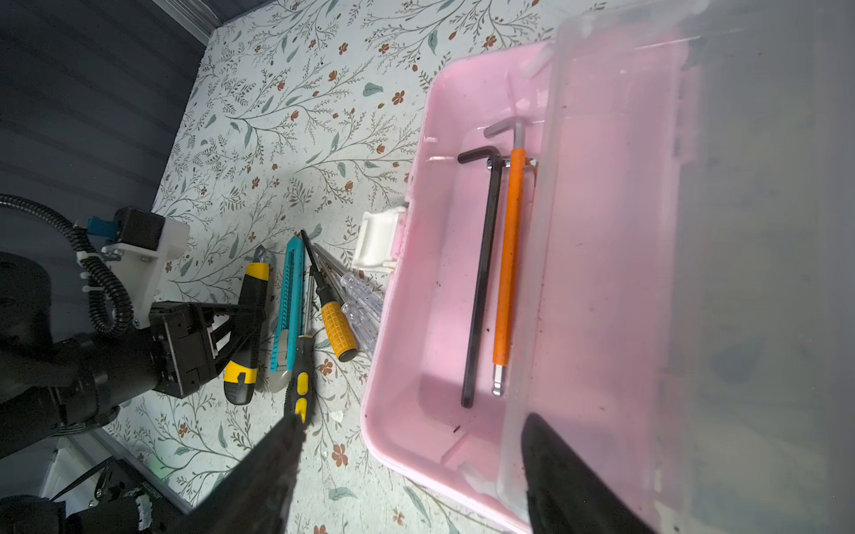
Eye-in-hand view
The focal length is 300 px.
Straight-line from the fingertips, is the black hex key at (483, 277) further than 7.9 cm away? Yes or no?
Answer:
Yes
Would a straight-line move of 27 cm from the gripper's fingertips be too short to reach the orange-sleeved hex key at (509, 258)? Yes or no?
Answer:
No
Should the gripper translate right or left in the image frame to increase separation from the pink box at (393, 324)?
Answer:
Right
